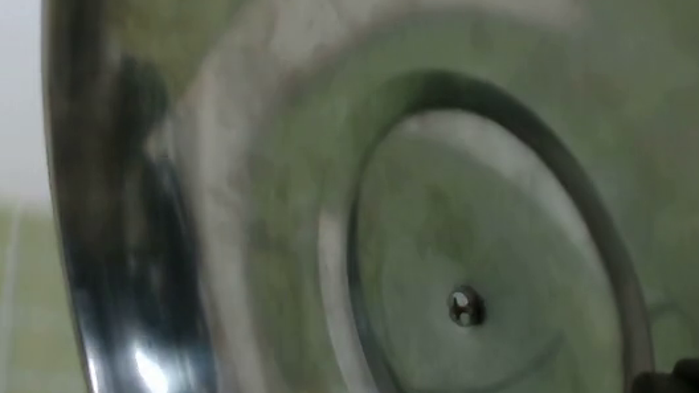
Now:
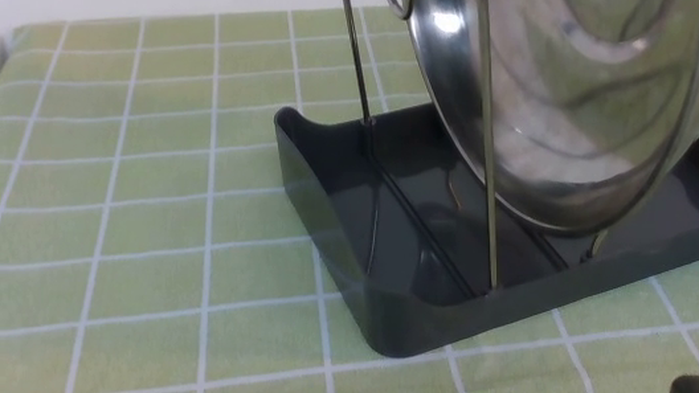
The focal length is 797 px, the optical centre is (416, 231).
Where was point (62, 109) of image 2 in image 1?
out of view
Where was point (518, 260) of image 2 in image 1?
out of view
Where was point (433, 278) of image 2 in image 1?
out of view
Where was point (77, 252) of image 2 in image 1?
out of view
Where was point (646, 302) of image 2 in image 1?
out of view
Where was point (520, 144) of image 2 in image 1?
out of view
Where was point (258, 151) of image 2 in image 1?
out of view
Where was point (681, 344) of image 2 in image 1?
out of view
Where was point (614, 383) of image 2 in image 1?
out of view
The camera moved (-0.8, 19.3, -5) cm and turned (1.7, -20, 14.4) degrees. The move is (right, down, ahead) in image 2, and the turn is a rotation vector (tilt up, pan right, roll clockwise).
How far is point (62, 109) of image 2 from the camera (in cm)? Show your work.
In image 1: out of view, so can't triangulate
Depth by eye ≈ 48.7 cm
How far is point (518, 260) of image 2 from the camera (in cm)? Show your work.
In image 1: out of view, so can't triangulate
Depth by eye ≈ 38.5 cm
